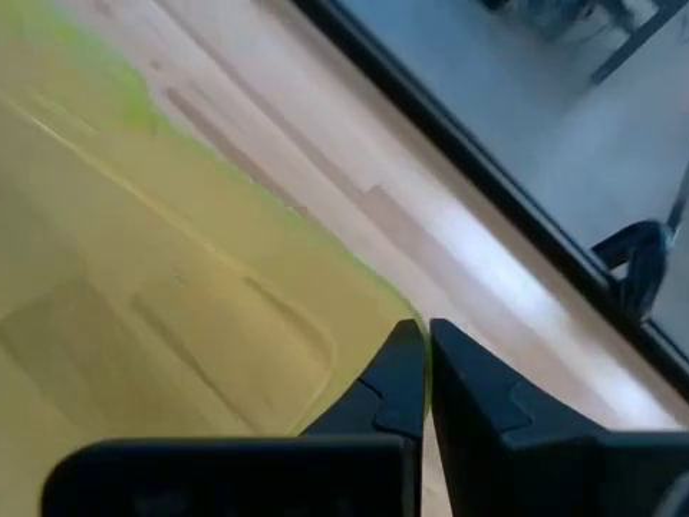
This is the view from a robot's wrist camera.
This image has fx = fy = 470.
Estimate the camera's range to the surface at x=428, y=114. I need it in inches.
13.5 inches
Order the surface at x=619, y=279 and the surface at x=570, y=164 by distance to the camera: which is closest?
the surface at x=619, y=279
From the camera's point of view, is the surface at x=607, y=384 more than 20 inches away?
no
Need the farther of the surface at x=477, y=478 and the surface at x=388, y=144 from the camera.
the surface at x=388, y=144
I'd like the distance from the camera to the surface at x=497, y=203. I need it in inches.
13.5 inches
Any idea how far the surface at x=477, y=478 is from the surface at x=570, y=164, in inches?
88.4 inches
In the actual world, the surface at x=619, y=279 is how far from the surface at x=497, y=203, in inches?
4.4 inches
